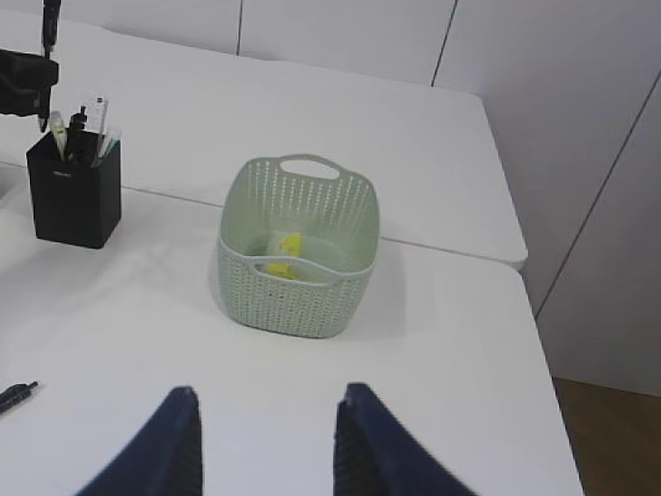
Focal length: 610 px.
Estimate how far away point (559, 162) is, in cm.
125.4
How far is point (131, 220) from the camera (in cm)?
72.6
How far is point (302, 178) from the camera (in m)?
0.703
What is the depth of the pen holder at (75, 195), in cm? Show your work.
True span ≈ 9.2 cm
Opposite edges: (32, 191), (120, 189)
Apparent span = √((120 − 32)² + (191 − 189)²) = 88 px
Depth = focal length × true span ÷ apparent span = 610 × 9.2 ÷ 88 = 63.8 cm
